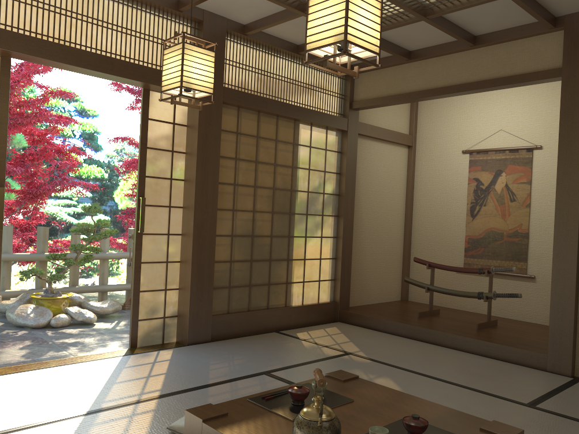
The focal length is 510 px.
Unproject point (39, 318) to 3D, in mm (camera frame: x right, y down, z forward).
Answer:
(-2617, 1061, 5364)

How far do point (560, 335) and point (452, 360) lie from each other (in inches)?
35.3

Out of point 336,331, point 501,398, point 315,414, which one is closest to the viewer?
point 315,414

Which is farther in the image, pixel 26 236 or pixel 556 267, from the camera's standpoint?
pixel 26 236

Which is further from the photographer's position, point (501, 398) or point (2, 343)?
point (2, 343)

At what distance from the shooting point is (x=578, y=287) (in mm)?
4200

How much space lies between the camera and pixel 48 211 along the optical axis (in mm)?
9793

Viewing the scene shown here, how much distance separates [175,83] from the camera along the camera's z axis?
284cm

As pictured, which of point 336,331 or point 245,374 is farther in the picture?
point 336,331

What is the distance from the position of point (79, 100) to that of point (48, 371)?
25.1 ft

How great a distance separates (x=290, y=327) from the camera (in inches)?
217

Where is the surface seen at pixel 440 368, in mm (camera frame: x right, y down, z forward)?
(1238, 1245, 4203)

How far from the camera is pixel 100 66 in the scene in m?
3.95

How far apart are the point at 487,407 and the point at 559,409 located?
18.8 inches

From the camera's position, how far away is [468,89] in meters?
4.94

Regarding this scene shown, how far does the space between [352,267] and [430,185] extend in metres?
1.60

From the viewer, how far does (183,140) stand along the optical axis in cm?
470

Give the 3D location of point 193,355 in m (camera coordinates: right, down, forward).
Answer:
(-0.80, 1.14, 4.25)

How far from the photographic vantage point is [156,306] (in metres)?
4.57

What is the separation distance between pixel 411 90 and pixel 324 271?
2.22 meters

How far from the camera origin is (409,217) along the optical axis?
22.7ft

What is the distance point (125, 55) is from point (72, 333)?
2837 mm

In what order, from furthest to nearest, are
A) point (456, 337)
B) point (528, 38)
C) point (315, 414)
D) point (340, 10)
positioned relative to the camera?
1. point (456, 337)
2. point (528, 38)
3. point (340, 10)
4. point (315, 414)
